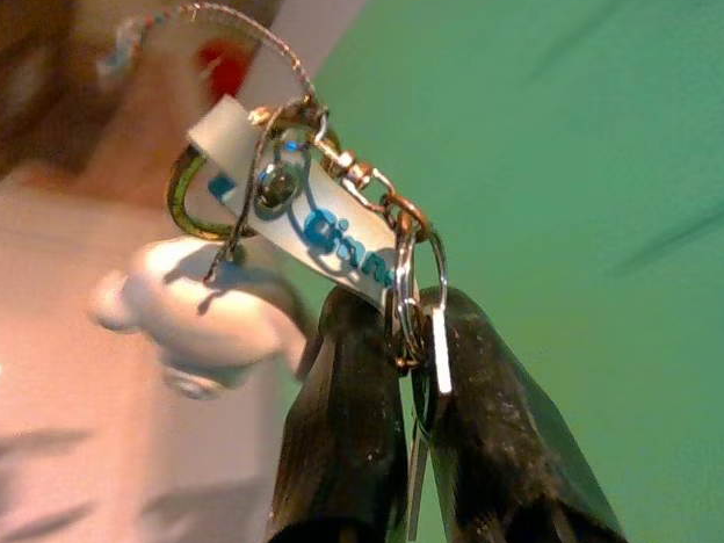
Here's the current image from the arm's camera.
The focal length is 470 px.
<question>the camera and the white blue-printed tag at column 306, row 230 less than 3.8 centimetres apart?</question>
<answer>no</answer>
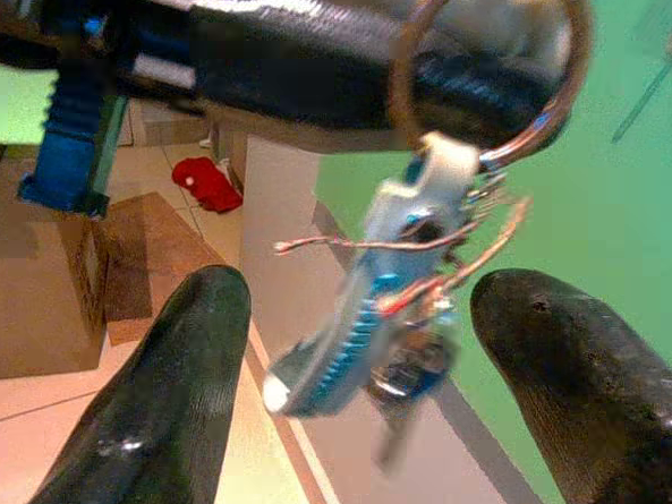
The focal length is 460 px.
<question>the camera and the keys at column 384, row 314 less than 4 centimetres apart?</question>
<answer>no</answer>
